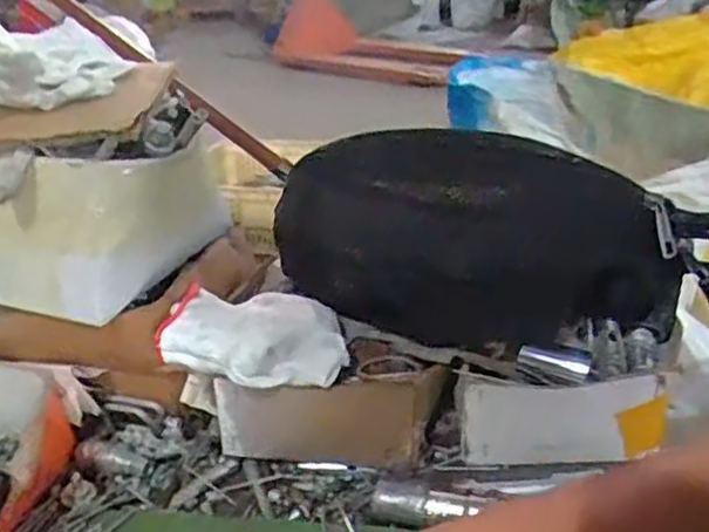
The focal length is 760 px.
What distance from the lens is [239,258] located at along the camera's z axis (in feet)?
1.861

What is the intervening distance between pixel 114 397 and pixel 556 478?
28.7cm

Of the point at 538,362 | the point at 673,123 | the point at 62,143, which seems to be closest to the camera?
the point at 62,143

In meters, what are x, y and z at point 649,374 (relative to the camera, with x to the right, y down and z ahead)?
(0.173, 0.063, 0.445)

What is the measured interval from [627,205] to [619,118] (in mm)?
474

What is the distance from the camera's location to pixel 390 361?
1.559 feet

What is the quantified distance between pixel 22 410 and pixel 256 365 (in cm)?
17.8

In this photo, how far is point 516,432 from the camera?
1.520ft

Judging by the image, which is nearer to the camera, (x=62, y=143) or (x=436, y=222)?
(x=62, y=143)

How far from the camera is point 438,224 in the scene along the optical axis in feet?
1.546

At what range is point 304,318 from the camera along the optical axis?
0.448 metres

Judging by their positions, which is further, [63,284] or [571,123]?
[571,123]

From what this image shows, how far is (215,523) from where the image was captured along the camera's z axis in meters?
0.439

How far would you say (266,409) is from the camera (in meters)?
0.454

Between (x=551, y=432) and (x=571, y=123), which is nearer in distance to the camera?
(x=551, y=432)

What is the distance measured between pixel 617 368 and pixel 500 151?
0.150m

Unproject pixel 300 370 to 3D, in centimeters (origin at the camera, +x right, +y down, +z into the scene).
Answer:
(-3.1, 6.1, 44.4)

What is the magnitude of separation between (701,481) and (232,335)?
0.814 ft

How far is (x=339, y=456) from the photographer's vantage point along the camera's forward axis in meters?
0.466

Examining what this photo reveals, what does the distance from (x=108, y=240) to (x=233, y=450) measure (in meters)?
0.153

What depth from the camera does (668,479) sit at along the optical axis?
1.022ft

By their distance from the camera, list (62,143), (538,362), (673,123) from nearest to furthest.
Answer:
(62,143), (538,362), (673,123)

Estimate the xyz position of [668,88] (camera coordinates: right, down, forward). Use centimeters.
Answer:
(49.8, -28.1, 120.7)
